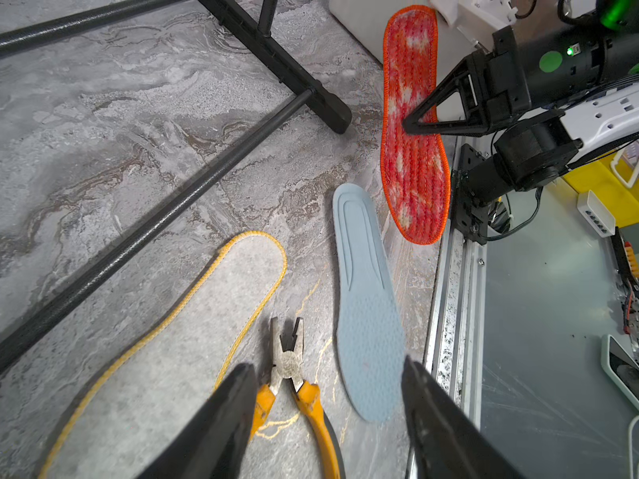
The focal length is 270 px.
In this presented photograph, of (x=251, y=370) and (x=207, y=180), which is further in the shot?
(x=207, y=180)

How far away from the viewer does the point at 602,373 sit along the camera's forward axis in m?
0.455

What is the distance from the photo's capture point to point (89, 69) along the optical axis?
0.856ft

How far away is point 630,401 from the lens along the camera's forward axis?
46.1 cm

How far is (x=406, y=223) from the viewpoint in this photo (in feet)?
0.978

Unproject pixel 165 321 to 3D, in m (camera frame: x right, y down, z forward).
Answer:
(-0.122, 0.060, 0.222)

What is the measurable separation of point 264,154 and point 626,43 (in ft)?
1.102

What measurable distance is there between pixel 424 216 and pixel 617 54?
7.59 inches

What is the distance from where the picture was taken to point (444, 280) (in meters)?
0.371

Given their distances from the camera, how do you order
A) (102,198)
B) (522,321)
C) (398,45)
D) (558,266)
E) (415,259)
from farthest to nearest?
1. (558,266)
2. (522,321)
3. (415,259)
4. (398,45)
5. (102,198)

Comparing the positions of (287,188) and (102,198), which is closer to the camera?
(102,198)

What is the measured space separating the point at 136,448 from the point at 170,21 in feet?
1.314

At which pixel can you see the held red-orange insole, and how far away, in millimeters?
(414, 145), 277 millimeters

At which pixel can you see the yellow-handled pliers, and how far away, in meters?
(286,362), 0.236 meters

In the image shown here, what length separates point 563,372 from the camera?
1.345 ft

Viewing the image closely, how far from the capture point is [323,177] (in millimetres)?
341

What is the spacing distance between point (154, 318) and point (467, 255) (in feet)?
1.344

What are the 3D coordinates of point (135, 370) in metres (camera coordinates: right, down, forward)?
(-0.134, 0.089, 0.207)

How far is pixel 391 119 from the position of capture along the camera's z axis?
279mm
